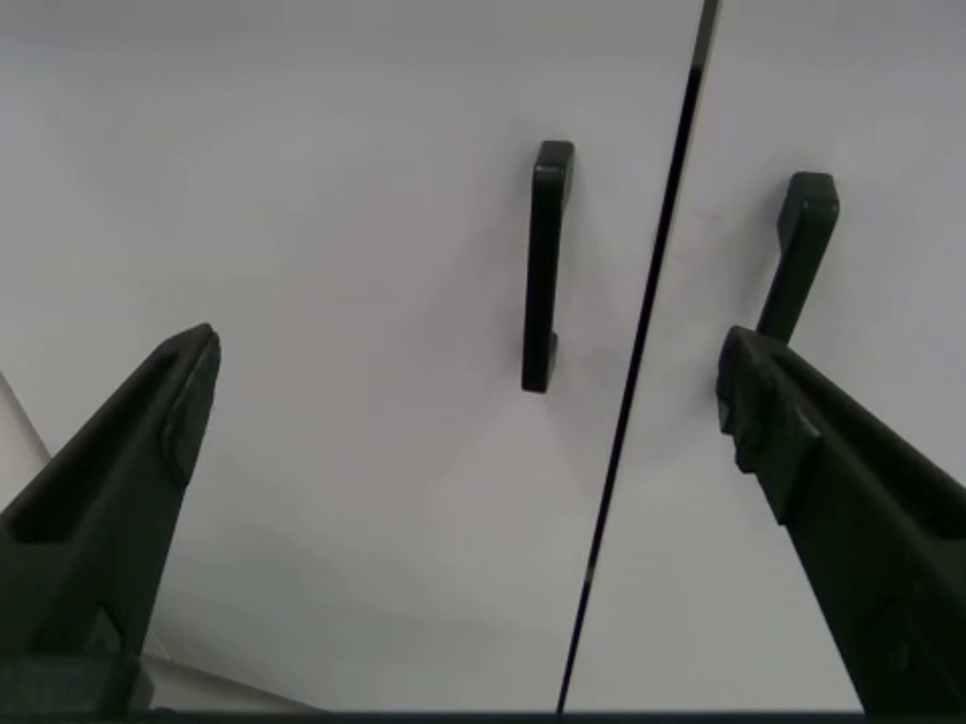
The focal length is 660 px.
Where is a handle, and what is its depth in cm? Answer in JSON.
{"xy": [554, 173], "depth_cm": 21.0}
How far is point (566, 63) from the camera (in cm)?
21.3
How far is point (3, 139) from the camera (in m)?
0.302
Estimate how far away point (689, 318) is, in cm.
26.1
